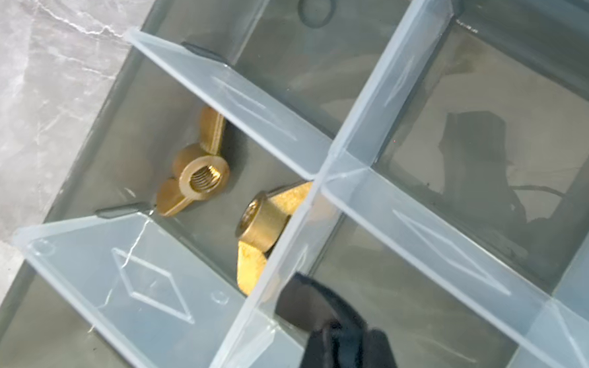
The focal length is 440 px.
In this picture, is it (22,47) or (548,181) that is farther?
(22,47)

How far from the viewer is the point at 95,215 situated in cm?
17.3

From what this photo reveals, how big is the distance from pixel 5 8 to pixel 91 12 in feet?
0.178

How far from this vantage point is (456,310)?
0.156 meters

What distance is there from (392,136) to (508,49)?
4.9 cm

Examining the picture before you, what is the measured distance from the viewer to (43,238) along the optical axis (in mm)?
151

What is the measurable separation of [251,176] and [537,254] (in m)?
0.106

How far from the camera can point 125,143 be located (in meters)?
0.162

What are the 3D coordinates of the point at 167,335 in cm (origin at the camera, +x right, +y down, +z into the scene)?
(-3.5, 3.9, 14.3)

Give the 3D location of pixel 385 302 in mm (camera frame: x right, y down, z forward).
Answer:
(33, 38, 166)

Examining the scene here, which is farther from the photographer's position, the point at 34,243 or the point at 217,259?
the point at 217,259

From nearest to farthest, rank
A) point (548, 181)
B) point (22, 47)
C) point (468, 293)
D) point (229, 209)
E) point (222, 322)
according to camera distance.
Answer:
point (468, 293), point (548, 181), point (222, 322), point (229, 209), point (22, 47)

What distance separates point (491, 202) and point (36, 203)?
7.99 inches

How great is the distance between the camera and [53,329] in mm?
193

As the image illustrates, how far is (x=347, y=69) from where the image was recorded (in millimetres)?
164

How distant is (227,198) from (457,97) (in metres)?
0.096

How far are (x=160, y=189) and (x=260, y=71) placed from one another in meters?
0.062

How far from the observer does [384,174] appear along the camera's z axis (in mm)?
161

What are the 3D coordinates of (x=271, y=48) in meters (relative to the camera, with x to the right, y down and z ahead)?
(-0.009, -0.051, 0.175)

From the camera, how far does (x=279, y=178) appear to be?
17.7 centimetres

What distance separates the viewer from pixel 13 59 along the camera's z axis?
0.230 m

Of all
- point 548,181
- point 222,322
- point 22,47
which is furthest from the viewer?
point 22,47

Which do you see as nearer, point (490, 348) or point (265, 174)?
point (490, 348)
